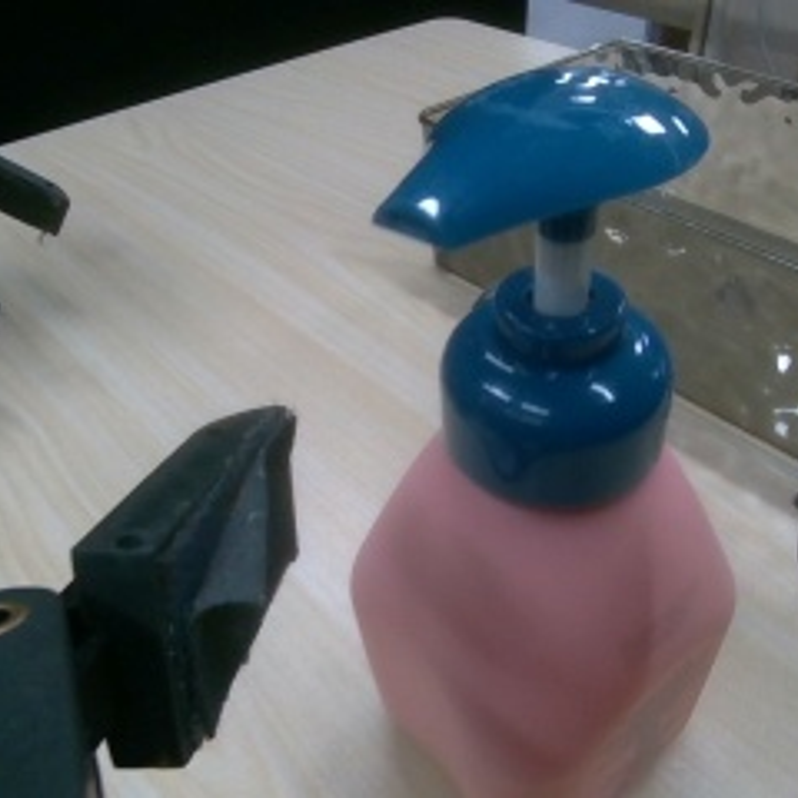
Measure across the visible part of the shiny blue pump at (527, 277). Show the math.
Real size ~ 6.1 cm
Edges: (497, 494), (557, 72)
Size in the image = sqrt((557 - 497)**2 + (494 - 72)**2) = 426 px
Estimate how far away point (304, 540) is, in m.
0.248
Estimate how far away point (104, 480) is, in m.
0.269
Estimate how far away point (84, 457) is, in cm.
27.8
